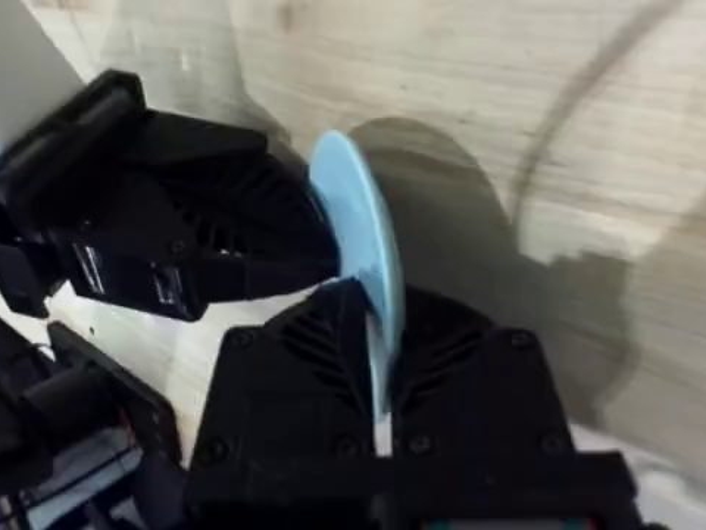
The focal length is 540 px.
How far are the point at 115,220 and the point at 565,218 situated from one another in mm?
160

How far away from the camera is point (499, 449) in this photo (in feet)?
0.35

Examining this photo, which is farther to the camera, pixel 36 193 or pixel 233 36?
pixel 233 36

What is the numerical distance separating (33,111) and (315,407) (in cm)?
16.8

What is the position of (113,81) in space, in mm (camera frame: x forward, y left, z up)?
(242, 105, 81)

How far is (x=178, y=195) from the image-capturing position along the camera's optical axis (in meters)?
0.22

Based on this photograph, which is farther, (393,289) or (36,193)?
(36,193)

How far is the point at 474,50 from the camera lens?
0.598 ft

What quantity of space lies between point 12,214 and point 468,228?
0.16 metres

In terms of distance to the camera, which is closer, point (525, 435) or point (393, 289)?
point (525, 435)

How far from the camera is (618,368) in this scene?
0.618 ft

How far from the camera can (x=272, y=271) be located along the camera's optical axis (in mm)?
213

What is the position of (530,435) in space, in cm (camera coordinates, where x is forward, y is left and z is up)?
(11.5, -3.8, -3.7)

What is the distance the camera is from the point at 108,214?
0.20 metres

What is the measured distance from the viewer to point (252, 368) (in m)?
0.14

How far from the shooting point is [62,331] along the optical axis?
0.53 metres

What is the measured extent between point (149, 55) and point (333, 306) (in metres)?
0.22

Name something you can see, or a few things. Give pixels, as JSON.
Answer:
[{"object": "plate", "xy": [359, 242]}]
